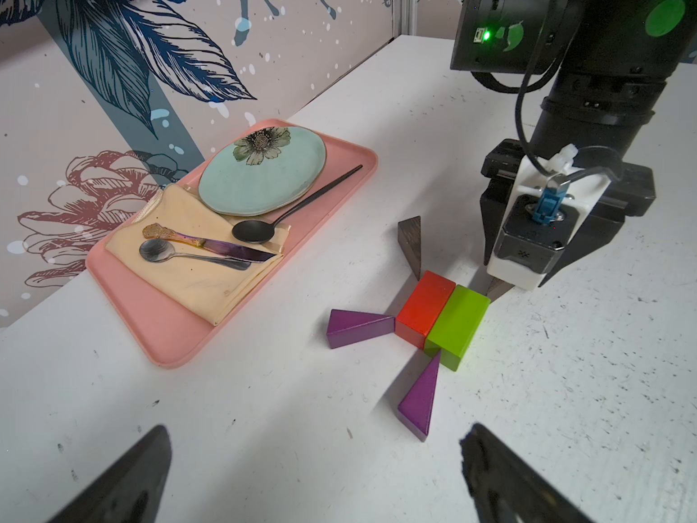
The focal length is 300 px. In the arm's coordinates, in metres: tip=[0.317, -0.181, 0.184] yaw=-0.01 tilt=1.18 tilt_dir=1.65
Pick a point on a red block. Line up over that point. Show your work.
Red block: pixel (414, 321)
Going straight down, the gripper lands at: (365, 496)
Error right in the picture ≈ 0.057 m
Error up in the picture ≈ 0.113 m
Picture right, in the arm's axes = (cos(yaw), sin(yaw)) = (cos(-0.01), sin(-0.01)) = (1.000, -0.010)
Picture up, in the arm's axes = (-sin(yaw), cos(yaw)) = (0.010, 1.000)
Move = error right * picture right + error up * picture up = 0.057 * (1.000, -0.010) + 0.113 * (0.010, 1.000) = (0.058, 0.112) m
Target = tip + move = (0.317, -0.181) + (0.058, 0.112) = (0.375, -0.069) m
Distance to move = sqrt(0.058^2 + 0.112^2) = 0.126 m
Lined up before the move (within 0.02 m)? 0.126 >= 0.02, so no
